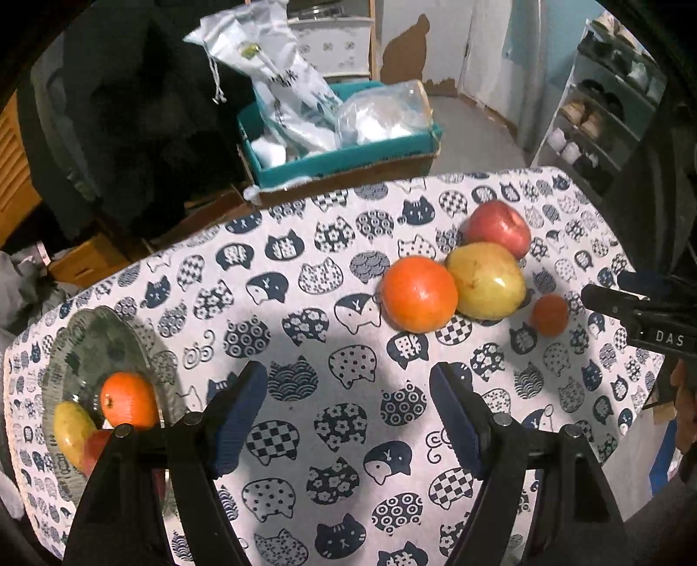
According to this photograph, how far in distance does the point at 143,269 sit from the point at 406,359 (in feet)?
0.973

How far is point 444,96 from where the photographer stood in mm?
1329

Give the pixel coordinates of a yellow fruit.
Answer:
[74,429]

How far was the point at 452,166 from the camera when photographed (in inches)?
36.81

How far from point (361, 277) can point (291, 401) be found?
0.130 metres

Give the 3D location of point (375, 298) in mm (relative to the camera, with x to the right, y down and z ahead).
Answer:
(27, 4, 245)

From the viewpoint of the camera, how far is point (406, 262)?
0.684 ft

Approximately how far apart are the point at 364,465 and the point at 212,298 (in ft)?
0.632

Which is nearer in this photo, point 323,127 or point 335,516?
point 335,516

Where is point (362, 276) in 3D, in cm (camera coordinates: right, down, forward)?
(1.5, -1.7, 25.5)

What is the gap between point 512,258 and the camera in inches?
7.96

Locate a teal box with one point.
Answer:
(344, 157)

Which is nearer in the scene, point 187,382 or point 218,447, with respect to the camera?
point 218,447

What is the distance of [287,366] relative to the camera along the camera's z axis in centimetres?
20.4

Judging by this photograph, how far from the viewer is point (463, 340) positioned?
233 millimetres

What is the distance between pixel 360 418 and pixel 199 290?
0.184 metres

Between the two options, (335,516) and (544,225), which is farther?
(544,225)

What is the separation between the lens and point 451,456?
0.181m

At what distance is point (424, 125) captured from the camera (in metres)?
0.401
